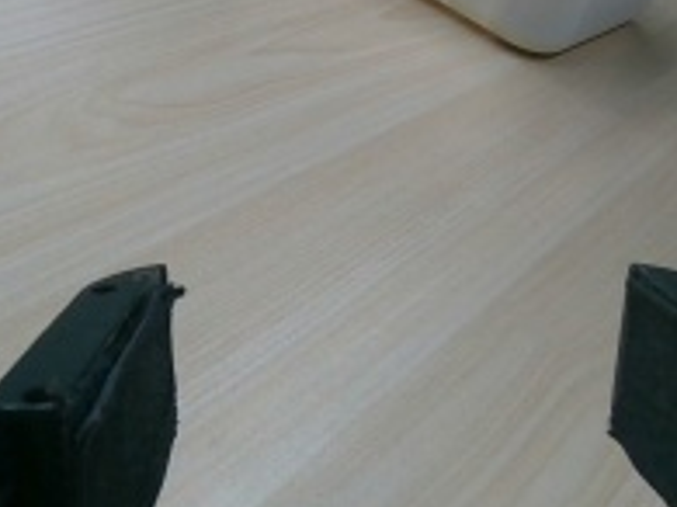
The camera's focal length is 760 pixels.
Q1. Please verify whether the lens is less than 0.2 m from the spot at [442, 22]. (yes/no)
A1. No

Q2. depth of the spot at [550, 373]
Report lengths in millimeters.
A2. Approx. 223 mm

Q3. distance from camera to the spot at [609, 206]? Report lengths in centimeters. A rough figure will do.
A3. Approx. 30 cm

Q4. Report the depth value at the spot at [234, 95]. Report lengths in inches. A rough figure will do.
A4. Approx. 12 in

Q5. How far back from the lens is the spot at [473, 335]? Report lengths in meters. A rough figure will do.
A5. Approx. 0.23 m

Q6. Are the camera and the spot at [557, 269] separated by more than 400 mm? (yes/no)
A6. No

